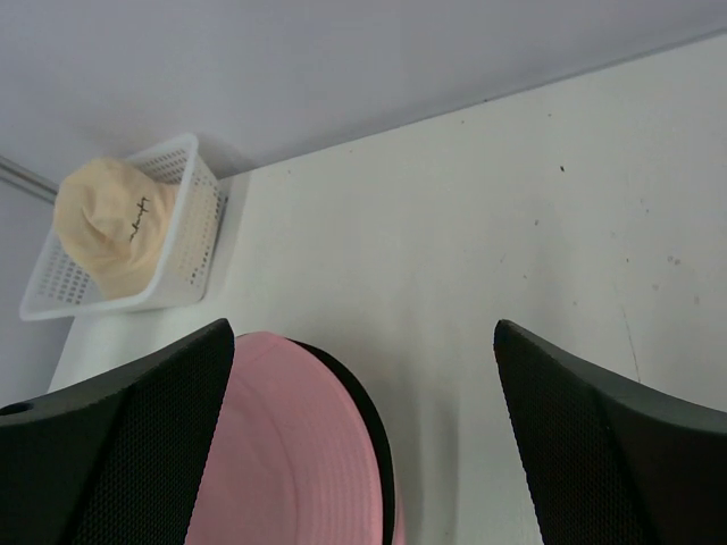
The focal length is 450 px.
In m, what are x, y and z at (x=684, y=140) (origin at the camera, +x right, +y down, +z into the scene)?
(0.288, -0.124, 0.401)

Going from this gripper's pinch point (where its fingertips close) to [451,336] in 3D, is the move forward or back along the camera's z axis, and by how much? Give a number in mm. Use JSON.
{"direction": "forward", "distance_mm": 287}

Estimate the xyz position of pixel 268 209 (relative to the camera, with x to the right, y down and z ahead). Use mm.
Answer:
(-147, -97, 650)

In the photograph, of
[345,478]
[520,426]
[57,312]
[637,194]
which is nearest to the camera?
[520,426]

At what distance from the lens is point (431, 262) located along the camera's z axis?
481 millimetres

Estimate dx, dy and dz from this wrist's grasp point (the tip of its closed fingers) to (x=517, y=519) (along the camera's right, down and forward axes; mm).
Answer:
(120, 177, 201)

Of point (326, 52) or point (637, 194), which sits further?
point (326, 52)

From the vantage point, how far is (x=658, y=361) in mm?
345

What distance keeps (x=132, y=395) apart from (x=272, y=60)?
1.693 ft

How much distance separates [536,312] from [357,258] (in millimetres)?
218

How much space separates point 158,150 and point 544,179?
0.55 m

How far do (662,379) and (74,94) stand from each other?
753mm

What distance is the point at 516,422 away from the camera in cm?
12.8

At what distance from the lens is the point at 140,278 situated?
648 millimetres

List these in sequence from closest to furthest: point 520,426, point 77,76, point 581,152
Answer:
point 520,426
point 581,152
point 77,76

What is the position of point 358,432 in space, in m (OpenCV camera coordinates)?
(-0.007, 0.108, 0.306)

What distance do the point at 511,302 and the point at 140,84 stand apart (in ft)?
1.74

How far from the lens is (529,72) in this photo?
19.65 inches

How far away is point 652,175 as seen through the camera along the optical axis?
0.40m

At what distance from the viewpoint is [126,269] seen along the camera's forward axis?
0.65 m

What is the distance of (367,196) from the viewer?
1.852ft

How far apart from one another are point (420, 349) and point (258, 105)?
0.38m

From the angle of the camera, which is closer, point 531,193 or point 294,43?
point 531,193

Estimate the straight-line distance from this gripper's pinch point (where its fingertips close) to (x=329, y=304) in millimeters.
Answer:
381

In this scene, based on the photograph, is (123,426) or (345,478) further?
(345,478)

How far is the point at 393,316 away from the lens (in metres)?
0.48

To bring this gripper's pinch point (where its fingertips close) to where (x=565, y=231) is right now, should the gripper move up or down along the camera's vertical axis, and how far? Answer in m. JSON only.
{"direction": "up", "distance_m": 0.060}
